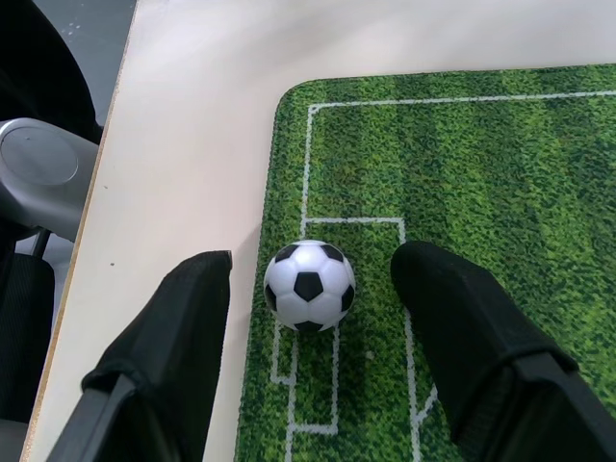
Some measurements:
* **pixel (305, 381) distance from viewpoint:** 93mm
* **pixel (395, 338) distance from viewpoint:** 95mm
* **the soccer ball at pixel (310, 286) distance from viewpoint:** 88mm
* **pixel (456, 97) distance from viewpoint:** 127mm
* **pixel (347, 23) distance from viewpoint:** 153mm
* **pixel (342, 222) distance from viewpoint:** 112mm
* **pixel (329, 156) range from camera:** 123mm
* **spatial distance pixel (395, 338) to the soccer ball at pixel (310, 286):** 27mm
